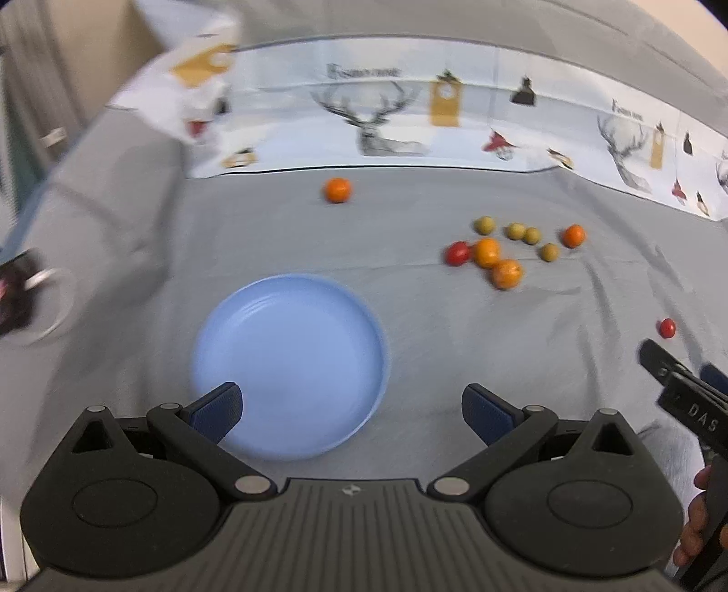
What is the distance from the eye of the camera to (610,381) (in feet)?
1.056

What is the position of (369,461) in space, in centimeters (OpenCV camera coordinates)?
(1.4, 14.7, 29.4)

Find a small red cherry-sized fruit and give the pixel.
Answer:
[668,328]

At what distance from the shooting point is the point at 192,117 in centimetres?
43.8

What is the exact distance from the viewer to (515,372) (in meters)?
0.338

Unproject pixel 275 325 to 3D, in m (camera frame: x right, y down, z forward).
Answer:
(-0.086, 0.023, 0.357)

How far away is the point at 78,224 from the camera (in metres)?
0.251

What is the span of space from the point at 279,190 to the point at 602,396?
1.703 feet

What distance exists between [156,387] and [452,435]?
1.026 ft

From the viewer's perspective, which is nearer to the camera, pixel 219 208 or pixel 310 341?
pixel 310 341

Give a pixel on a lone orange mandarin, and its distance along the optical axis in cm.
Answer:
[338, 190], 45.3 cm

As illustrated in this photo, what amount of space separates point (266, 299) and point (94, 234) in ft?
0.678

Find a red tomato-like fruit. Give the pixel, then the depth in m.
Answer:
[457,253], 0.404 m

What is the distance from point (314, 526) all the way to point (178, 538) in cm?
2.4

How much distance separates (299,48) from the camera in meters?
0.455

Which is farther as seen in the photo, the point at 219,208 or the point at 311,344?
the point at 219,208

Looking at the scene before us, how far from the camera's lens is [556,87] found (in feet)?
1.578

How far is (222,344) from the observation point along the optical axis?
33.8 centimetres

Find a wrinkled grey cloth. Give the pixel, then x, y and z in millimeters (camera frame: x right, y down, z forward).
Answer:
[296, 237], at (-76, -87, 435)

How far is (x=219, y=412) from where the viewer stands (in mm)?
112

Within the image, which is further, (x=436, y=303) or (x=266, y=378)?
(x=436, y=303)
